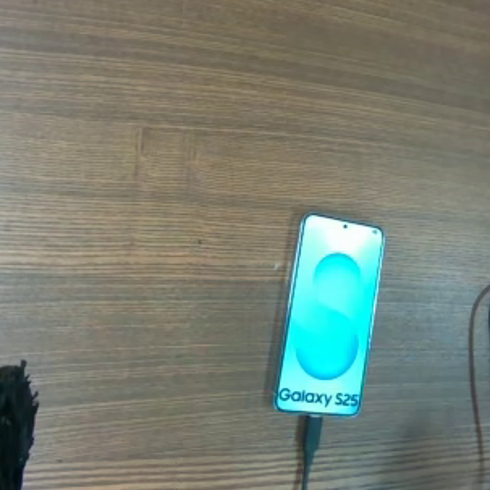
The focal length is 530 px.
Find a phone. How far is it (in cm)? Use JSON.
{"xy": [335, 283], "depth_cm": 39.7}
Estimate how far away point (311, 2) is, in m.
0.415
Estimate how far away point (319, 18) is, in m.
0.417
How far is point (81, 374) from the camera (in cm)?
33.7
